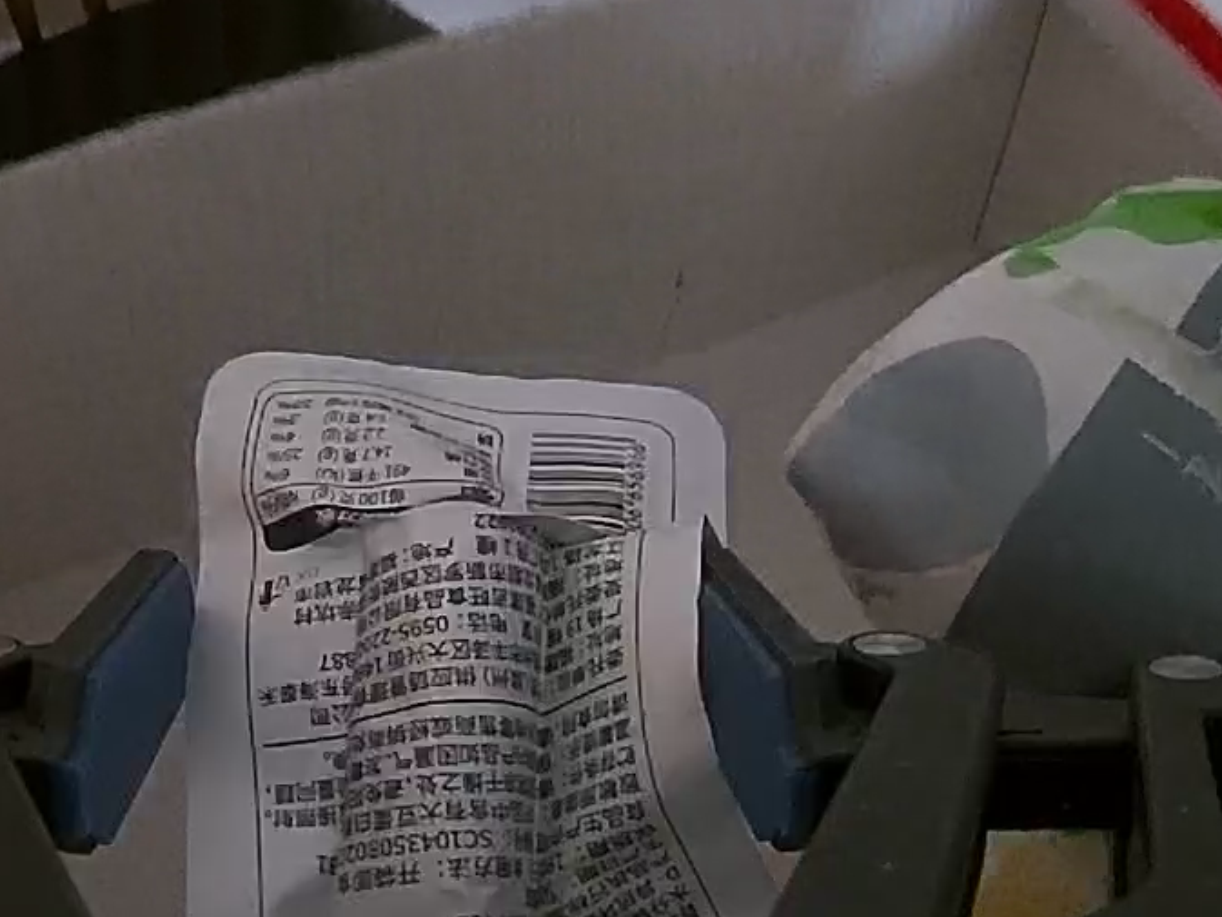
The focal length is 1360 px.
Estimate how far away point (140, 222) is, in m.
0.228
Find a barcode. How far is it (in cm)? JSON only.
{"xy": [583, 474], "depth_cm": 16.2}
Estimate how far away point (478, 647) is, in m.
0.136
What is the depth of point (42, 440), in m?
0.251
